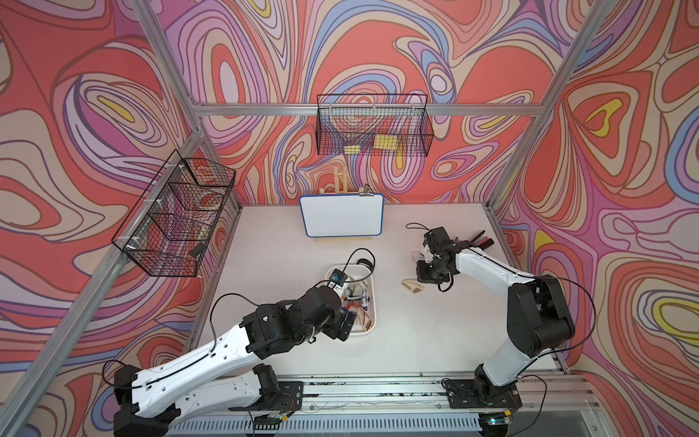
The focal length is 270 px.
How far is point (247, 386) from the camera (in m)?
0.609
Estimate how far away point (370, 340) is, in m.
0.853
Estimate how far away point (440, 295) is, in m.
0.942
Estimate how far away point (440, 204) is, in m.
1.252
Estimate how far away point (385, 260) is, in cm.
102.0
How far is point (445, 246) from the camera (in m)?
0.692
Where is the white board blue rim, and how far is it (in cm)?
(332, 215), 98.5 cm
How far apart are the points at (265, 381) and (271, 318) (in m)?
0.282
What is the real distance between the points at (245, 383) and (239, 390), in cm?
2.1
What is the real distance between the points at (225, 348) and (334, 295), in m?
0.210
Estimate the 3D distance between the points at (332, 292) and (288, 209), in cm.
50.2
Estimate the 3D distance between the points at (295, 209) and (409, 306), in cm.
52.7
